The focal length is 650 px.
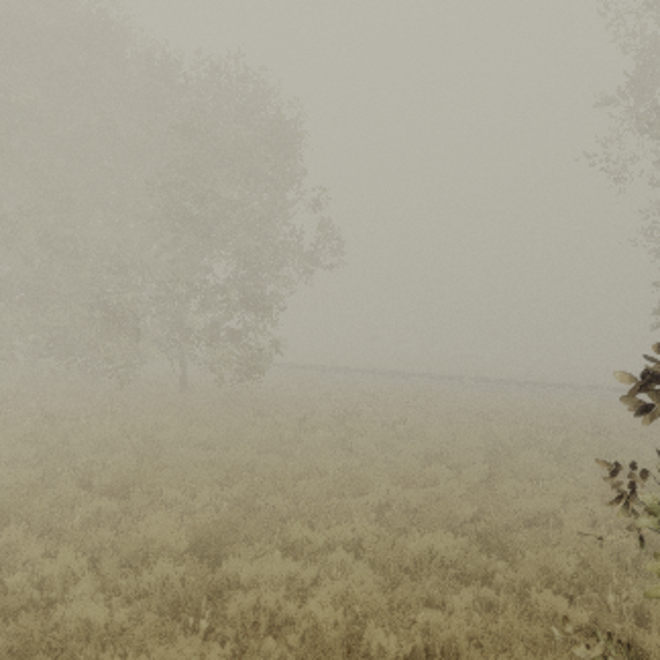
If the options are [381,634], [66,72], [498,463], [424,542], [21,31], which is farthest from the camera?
[21,31]

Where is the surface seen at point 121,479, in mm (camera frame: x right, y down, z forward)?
(-3473, 2493, 11296)

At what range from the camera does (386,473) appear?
42.0ft

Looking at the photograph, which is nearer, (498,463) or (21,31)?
(498,463)

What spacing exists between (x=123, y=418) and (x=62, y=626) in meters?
11.7

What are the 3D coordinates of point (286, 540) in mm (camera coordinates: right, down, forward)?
(-580, 2910, 9242)

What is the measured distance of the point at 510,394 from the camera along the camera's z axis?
31.8 metres

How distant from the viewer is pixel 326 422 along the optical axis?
2012 cm

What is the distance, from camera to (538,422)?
22.3 meters

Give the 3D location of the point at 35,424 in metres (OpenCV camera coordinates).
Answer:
(-6.47, 2.06, 14.93)

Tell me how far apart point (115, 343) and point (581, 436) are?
14304mm

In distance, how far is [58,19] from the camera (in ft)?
77.2

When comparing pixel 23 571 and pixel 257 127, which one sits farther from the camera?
pixel 257 127

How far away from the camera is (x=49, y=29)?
2239 cm

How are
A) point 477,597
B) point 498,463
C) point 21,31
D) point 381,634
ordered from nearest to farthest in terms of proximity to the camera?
point 381,634
point 477,597
point 498,463
point 21,31

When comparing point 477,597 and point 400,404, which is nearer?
point 477,597

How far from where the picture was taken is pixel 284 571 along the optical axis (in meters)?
7.40

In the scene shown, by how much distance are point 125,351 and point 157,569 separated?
47.4ft

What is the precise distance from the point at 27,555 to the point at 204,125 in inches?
620

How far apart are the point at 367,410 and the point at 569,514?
1098 centimetres

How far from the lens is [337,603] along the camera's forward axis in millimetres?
6950

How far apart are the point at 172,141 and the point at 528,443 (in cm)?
1484
